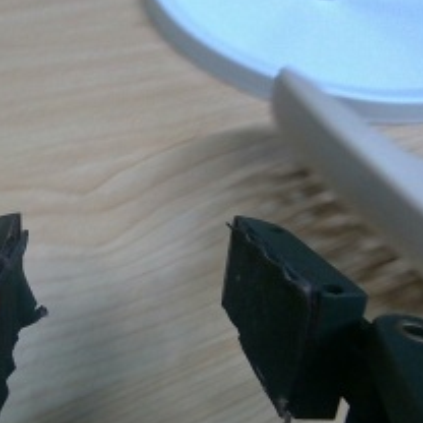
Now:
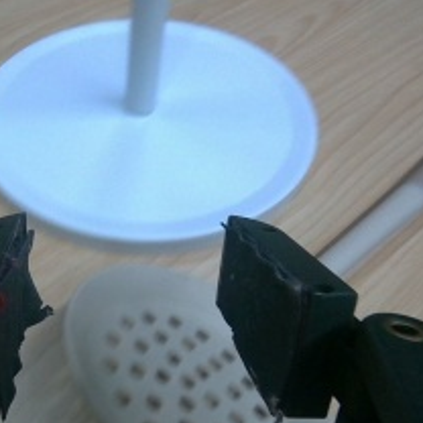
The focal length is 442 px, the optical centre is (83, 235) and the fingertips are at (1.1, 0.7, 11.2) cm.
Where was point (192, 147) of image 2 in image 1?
[375, 34]
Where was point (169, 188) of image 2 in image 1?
[348, 60]
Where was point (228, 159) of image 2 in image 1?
[414, 52]
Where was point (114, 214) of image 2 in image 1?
[290, 66]
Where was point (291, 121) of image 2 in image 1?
out of view
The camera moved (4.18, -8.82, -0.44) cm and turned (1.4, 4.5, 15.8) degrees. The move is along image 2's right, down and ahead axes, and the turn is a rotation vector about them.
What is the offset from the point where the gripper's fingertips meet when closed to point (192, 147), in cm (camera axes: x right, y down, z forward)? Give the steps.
Match in image 1: (375, 34)
Lens distortion: small
Without the rotation = (375, 34) rotated by (-1.4, -4.5, -15.8) degrees = (265, -8)
Disparity in y = -8 − 147 = -155 px
Pixels from centre = -8 − 235 = -243 px
Depth = (focal length × move down − pixels from centre × move ahead) ÷ disparity = (442 × (-8.82) − (-243) × (-0.44)) ÷ (-155) = (-3898.44 − 106.92) ÷ (-155) = -4005.36 ÷ (-155) = 25.8 cm
Right of the camera = (x − centre x) × depth ÷ focal length = (192 − 83) × 25.8 ÷ 442 = 6.4 cm
Down from the camera = (y − centre y) × depth ÷ focal length = (147 − 235) × 25.8 ÷ 442 = -5.1 cm
Offset = (right, down, depth) − fingertips = (6.4, -5.1, 25.8) − (1.1, 0.7, 11.2) = (5.3, -5.8, 14.6) cm
Between the fingers? no
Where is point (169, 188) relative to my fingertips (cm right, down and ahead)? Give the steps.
Match in image 1: (348, 60)
Lens distortion: small
Without the rotation = (348, 60) rotated by (-1.4, -4.5, -15.8) degrees = (248, 21)
Disparity in y = 21 − 188 = -167 px
Pixels from centre = 21 − 235 = -214 px
Depth = (focal length × move down − pixels from centre × move ahead) ÷ disparity = (442 × (-8.82) − (-214) × (-0.44)) ÷ (-167) = (-3898.44 − 94.16) ÷ (-167) = -3992.6 ÷ (-167) = 23.9 cm
Right of the camera = (x − centre x) × depth ÷ focal length = (169 − 83) × 23.9 ÷ 442 = 4.7 cm
Down from the camera = (y − centre y) × depth ÷ focal length = (188 − 235) × 23.9 ÷ 442 = -2.5 cm
Offset = (right, down, depth) − fingertips = (4.7, -2.5, 23.9) − (1.1, 0.7, 11.2) = (3.6, -3.2, 12.7) cm
Between the fingers? no
